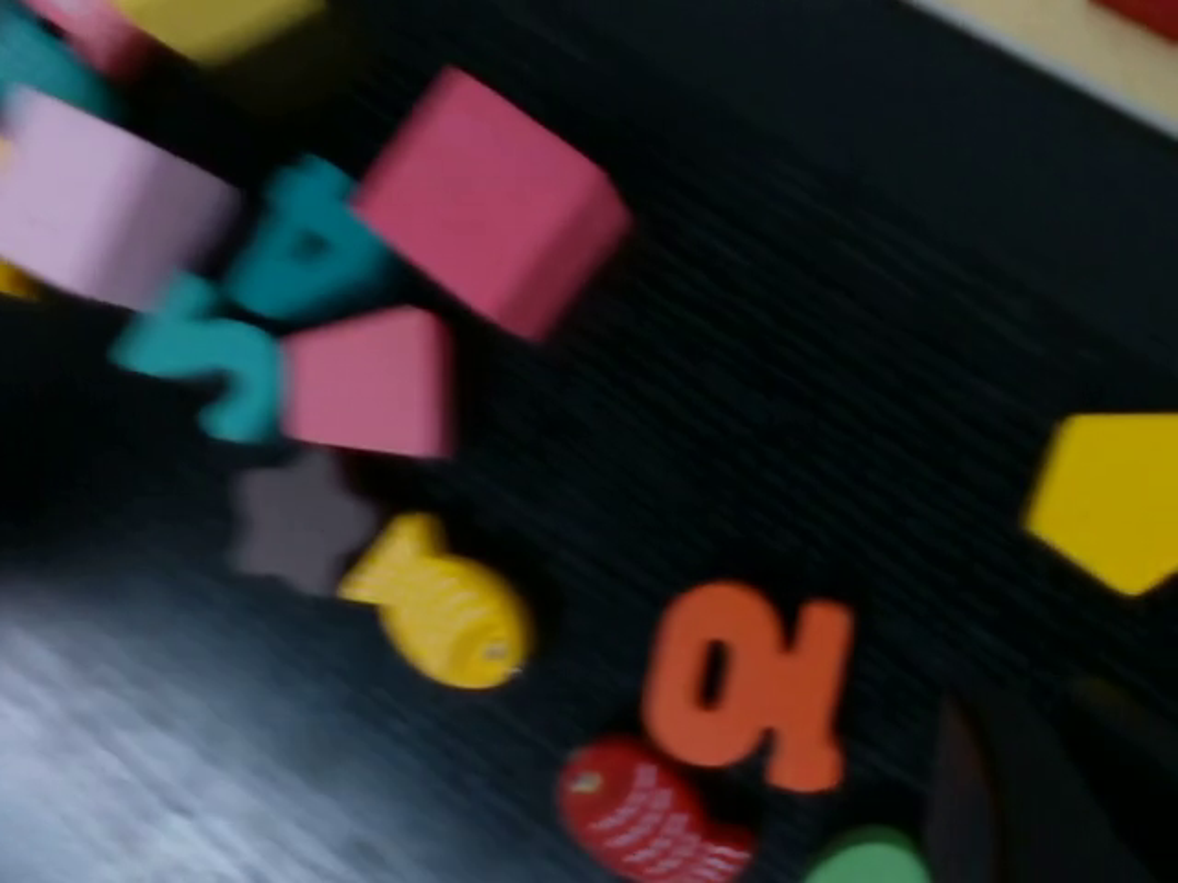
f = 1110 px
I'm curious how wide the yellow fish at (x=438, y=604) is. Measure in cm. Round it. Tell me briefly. 3 cm
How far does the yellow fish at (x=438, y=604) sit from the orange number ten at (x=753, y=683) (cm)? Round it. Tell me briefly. approx 8 cm
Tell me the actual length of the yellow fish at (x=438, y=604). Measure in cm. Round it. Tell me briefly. About 5 cm, I think.
